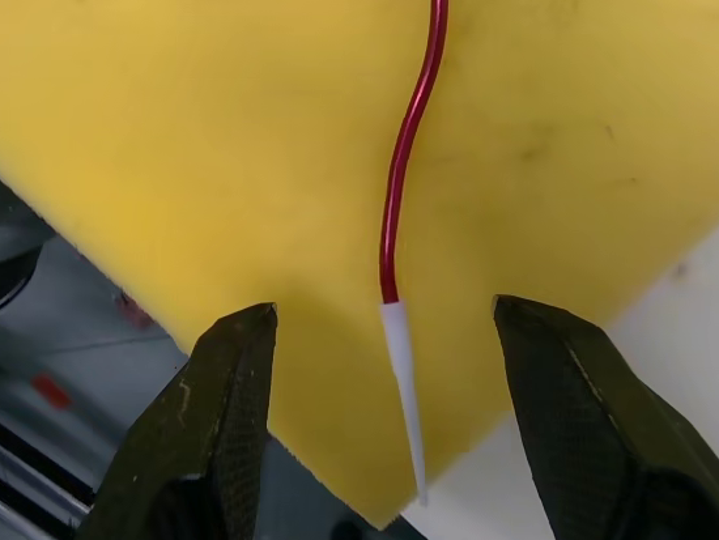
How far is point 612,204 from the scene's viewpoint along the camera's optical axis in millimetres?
103

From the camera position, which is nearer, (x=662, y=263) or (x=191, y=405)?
(x=191, y=405)

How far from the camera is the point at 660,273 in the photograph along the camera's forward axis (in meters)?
0.11

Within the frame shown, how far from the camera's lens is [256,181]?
4.04 inches

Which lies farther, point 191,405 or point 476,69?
point 476,69

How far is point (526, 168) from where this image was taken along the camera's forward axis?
101mm

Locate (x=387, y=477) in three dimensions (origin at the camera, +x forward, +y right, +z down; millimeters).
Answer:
(110, 6, 45)

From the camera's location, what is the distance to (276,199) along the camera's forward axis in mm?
103

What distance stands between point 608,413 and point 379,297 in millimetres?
49

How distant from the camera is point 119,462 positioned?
6.1cm

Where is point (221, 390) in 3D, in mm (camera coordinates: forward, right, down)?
(70, -19, 17)

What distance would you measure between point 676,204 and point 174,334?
0.11 metres

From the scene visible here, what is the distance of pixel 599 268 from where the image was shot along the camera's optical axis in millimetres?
105

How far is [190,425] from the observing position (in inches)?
2.56

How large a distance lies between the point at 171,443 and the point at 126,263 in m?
0.06

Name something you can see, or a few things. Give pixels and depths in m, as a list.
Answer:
- red candle [403, 145]: 0.098 m

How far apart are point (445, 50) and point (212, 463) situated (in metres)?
0.08
